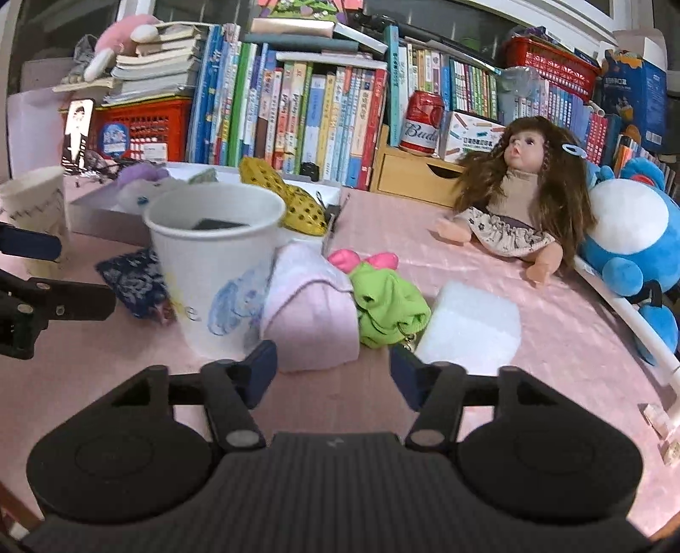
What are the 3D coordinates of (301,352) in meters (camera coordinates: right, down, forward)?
(-0.020, 0.046, 0.175)

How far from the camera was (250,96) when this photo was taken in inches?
20.44

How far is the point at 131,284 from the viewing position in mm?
180

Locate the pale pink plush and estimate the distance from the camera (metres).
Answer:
(310, 309), 0.176 metres

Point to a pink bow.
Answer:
(344, 260)

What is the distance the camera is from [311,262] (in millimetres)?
183

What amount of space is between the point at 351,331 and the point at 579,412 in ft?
0.456

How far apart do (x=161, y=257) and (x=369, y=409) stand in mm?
139

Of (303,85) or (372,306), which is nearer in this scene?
(372,306)

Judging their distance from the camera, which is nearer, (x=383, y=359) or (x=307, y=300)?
(x=307, y=300)

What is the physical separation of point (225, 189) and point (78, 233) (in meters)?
0.241

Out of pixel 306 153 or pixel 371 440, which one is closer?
pixel 371 440

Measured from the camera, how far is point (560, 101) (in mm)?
458

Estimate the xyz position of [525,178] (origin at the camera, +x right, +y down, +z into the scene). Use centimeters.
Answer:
(27.0, -13.3, 38.3)

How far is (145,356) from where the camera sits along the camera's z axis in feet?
0.545

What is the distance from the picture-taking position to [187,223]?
172mm

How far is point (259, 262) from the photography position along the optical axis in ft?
0.509

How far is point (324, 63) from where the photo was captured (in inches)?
19.41

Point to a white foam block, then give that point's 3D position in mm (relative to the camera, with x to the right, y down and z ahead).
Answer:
(472, 328), at (81, 34, 176)

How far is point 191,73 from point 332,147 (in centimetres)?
31.3
